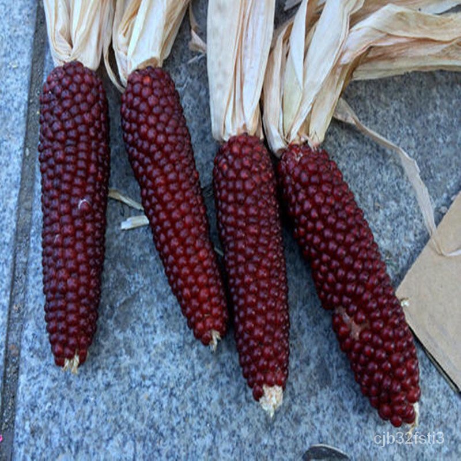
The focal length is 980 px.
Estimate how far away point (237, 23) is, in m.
0.547
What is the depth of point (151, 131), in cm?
52.3
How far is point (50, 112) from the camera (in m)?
0.532
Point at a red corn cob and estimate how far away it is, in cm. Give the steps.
Position in the image: (73, 207)
Edges: (73, 368), (75, 61)
Apparent span = √((75 − 73)² + (368 − 61)²) = 307 px
Real span ≈ 16.5 cm
Depth = focal length × real span / apparent span = 980 × 16.5 / 307 = 52.7 cm
